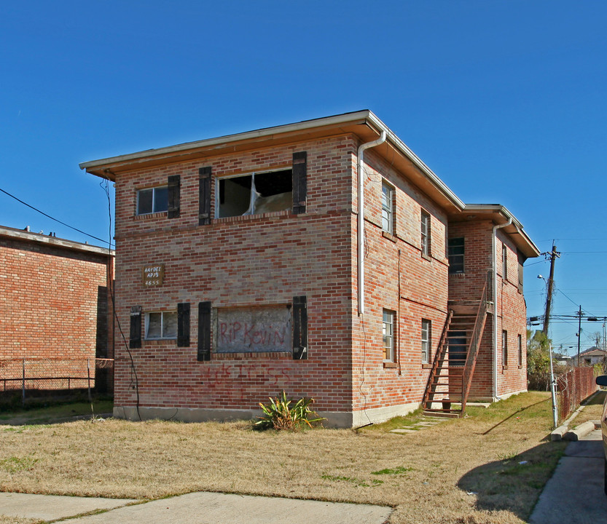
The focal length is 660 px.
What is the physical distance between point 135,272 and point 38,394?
23.8 feet

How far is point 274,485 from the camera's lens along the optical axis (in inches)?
320

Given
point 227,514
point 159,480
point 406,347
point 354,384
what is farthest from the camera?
point 406,347

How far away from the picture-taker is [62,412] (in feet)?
61.1

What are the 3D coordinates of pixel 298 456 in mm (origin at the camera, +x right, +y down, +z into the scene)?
(-80, 3058, 10367)

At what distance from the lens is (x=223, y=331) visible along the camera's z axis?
1544 centimetres

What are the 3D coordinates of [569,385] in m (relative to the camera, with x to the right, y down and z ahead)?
(6.20, 2.88, 15.41)

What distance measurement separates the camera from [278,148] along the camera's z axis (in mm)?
15172

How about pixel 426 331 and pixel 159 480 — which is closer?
pixel 159 480

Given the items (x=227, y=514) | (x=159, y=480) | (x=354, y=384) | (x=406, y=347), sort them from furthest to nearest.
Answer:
1. (x=406, y=347)
2. (x=354, y=384)
3. (x=159, y=480)
4. (x=227, y=514)

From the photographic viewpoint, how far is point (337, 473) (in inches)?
353

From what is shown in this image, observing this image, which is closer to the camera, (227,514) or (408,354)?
(227,514)

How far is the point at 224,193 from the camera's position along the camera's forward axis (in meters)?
16.2

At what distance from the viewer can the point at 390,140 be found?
1489 centimetres

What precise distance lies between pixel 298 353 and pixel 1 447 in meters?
5.99

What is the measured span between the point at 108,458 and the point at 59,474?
1.16m

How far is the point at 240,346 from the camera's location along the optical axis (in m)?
15.2

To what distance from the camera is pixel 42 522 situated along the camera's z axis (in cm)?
642

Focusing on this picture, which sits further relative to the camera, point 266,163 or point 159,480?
point 266,163

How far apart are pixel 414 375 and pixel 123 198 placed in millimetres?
8830

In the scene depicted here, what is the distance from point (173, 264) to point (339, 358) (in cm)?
484

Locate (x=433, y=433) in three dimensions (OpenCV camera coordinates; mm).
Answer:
(2606, 3448, 13281)

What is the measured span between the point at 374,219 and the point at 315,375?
3878 mm
